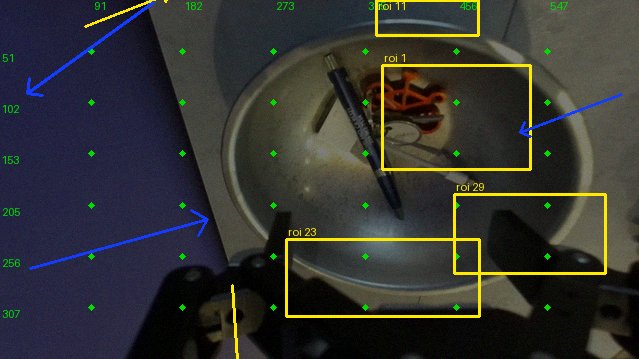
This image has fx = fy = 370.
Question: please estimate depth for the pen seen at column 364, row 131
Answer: 0.236 m

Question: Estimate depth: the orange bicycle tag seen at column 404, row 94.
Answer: 0.233 m

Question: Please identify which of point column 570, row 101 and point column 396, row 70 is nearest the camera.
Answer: point column 570, row 101

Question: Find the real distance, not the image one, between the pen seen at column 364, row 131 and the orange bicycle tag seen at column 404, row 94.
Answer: 0.034 m

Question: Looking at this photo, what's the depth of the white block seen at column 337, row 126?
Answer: 0.254 m

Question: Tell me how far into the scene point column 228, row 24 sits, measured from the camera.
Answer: 0.238 m

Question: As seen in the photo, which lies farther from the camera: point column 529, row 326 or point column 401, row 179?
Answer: point column 401, row 179

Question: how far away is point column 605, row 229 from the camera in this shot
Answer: 0.288 m

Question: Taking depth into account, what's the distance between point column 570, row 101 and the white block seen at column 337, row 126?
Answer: 0.138 m

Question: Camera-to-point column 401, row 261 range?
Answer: 0.292 m

